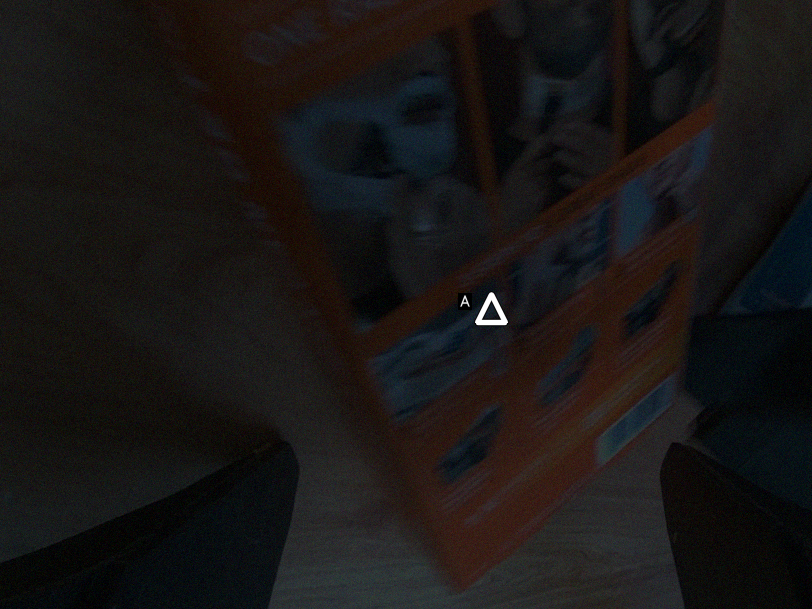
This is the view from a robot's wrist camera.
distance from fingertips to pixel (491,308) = 3.7 centimeters
